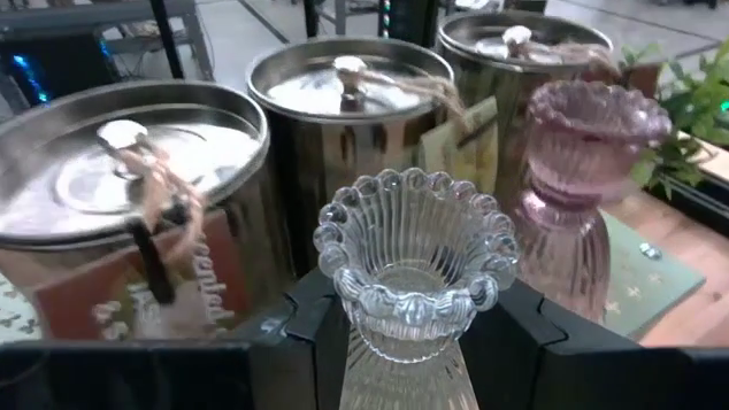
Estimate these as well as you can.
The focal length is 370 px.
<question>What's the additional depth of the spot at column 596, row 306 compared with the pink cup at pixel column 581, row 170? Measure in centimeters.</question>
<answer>approximately 3.2 cm</answer>
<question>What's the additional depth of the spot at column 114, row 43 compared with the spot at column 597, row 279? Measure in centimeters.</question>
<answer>approximately 221.8 cm</answer>
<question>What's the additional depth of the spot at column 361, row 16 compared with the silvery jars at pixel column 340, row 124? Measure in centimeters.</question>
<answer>approximately 318.0 cm</answer>
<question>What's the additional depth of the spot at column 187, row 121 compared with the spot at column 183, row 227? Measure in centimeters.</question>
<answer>approximately 4.7 cm</answer>
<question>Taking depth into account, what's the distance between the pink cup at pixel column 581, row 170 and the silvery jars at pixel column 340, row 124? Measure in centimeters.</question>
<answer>approximately 7.8 cm</answer>
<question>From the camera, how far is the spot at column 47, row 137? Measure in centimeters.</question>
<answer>approximately 11.1 cm</answer>
